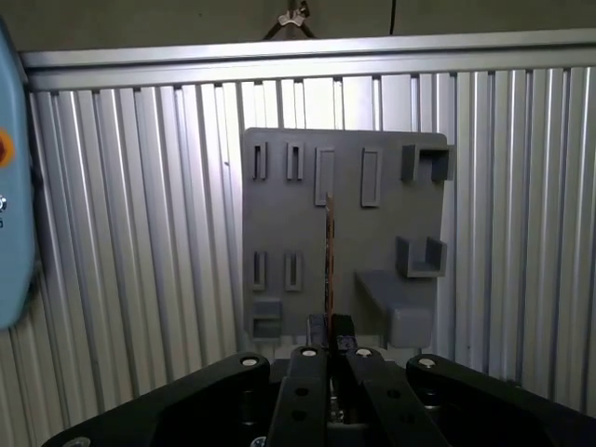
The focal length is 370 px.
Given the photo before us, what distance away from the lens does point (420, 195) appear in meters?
0.38

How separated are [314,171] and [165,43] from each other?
97.6 cm

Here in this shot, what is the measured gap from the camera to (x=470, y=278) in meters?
0.40

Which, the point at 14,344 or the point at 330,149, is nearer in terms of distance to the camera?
the point at 330,149

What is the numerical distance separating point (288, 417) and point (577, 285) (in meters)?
0.45

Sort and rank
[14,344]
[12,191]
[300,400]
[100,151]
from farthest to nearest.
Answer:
[14,344] → [100,151] → [12,191] → [300,400]

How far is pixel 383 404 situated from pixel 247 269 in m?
0.30

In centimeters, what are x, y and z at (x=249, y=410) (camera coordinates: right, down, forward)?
(-1.4, 5.2, 10.5)

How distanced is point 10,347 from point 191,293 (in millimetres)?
204

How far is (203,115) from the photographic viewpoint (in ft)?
1.19

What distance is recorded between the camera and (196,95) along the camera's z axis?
36.1 centimetres

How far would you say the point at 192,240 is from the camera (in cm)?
38.1

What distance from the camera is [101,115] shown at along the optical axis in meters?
0.36

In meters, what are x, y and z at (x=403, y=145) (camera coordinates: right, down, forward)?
(0.105, -0.082, 0.368)

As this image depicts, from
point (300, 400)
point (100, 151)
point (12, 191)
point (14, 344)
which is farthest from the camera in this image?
point (14, 344)

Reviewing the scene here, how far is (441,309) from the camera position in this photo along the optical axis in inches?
15.91

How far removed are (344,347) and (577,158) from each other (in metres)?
0.40

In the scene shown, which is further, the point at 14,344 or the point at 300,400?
the point at 14,344

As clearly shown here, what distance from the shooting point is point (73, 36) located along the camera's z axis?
3.564 ft

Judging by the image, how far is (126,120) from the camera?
36.0 centimetres

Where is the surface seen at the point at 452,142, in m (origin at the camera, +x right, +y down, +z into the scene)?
(0.159, -0.088, 0.379)

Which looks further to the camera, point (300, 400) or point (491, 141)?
point (491, 141)

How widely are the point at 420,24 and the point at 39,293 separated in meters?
1.14
